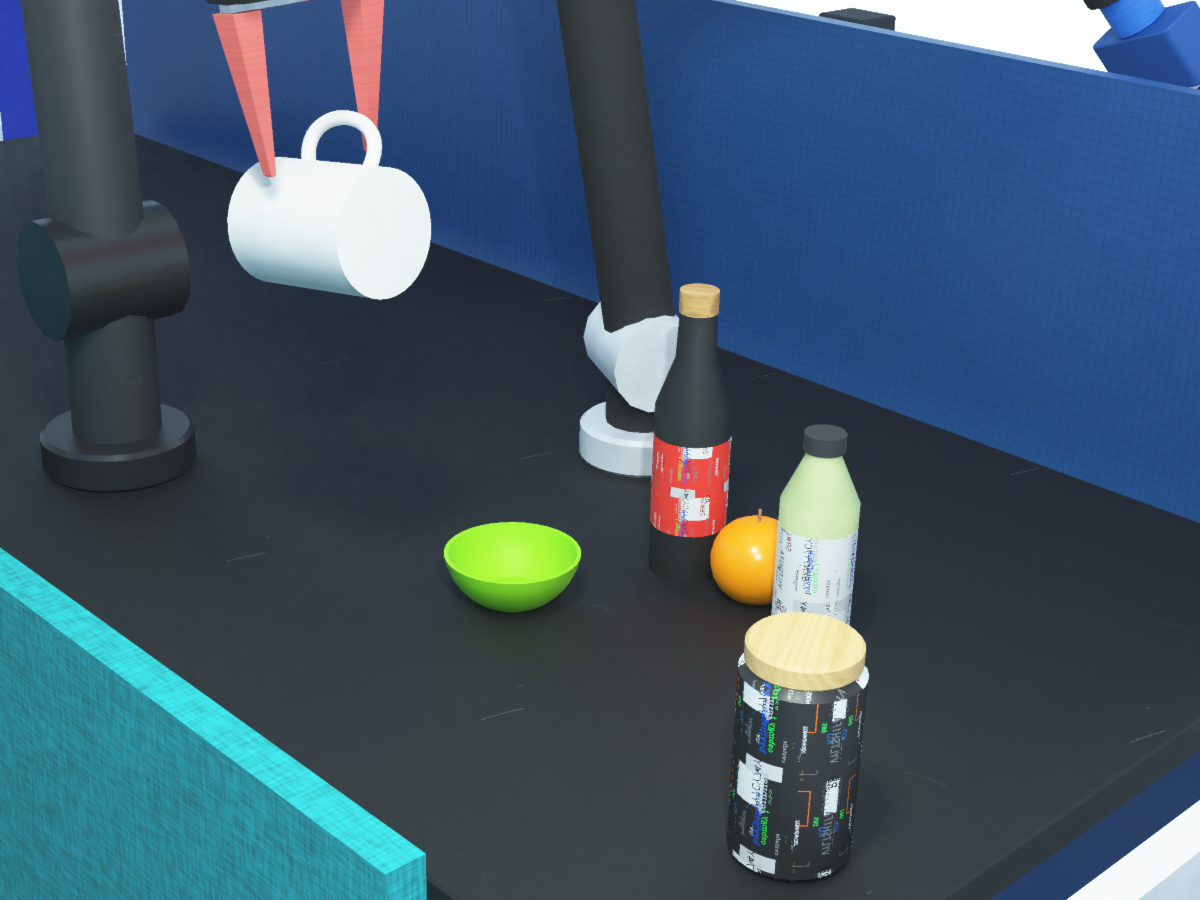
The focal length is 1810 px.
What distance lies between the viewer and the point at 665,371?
156.8 cm

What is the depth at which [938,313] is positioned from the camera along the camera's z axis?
1.744m

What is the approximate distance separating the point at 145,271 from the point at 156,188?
0.961 meters

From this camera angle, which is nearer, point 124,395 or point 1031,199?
point 124,395

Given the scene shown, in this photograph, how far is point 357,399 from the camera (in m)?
1.749

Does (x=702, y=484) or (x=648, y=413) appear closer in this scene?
(x=702, y=484)

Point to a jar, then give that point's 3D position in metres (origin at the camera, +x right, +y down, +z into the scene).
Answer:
(797, 746), at (0.112, 0.168, 1.028)

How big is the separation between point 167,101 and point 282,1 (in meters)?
1.588

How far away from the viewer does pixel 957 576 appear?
1.441 metres

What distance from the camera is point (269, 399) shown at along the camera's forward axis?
1.743 metres

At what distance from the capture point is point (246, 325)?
1932 mm

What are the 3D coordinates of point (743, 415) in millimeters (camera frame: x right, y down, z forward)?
(138, -33, 1738)

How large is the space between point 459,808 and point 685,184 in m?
0.976

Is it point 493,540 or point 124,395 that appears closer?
point 493,540

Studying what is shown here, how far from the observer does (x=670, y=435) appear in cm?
137.5

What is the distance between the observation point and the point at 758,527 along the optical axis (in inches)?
53.73

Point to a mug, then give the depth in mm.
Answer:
(332,220), 1172 mm

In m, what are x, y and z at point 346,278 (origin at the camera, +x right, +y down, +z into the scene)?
(-0.166, -0.112, 1.184)

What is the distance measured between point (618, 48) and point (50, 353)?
0.726 m
